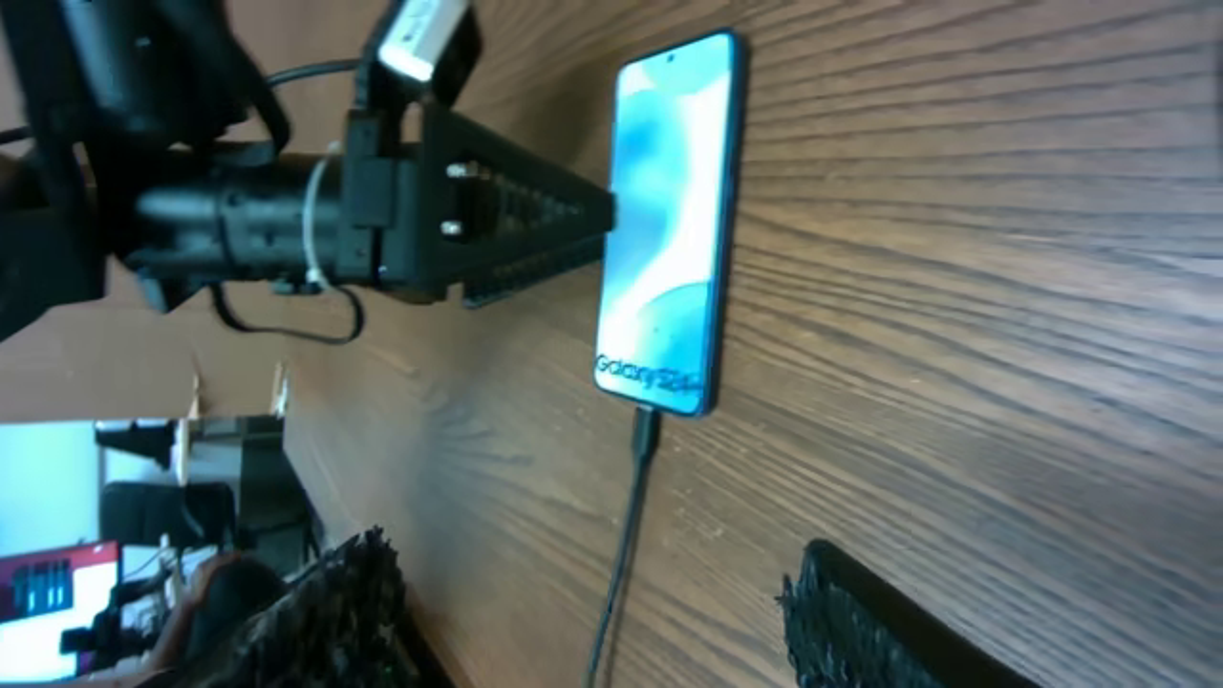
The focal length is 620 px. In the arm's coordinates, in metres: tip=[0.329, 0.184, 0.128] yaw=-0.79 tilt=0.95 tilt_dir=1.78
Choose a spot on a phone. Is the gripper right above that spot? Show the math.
Phone: pixel (677, 85)
Going straight down, the gripper lands at: (962, 467)
Offset right in the picture ≈ -0.109 m
Offset up in the picture ≈ 0.149 m
Picture right, in the arm's axes = (cos(yaw), sin(yaw)) = (cos(-0.79), sin(-0.79)) = (0.704, -0.710)
Picture up, in the arm's axes = (-sin(yaw), cos(yaw)) = (0.710, 0.704)
Move = offset right * picture right + offset up * picture up = -0.109 * (0.704, -0.710) + 0.149 * (0.710, 0.704) = (0.029, 0.182) m
New position = tip + move = (0.329, 0.184) + (0.029, 0.182) = (0.358, 0.366) m
Distance to move = sqrt(0.029^2 + 0.182^2) = 0.184 m
Lined up (within 0.02 m)? 0.184 >= 0.02, so no
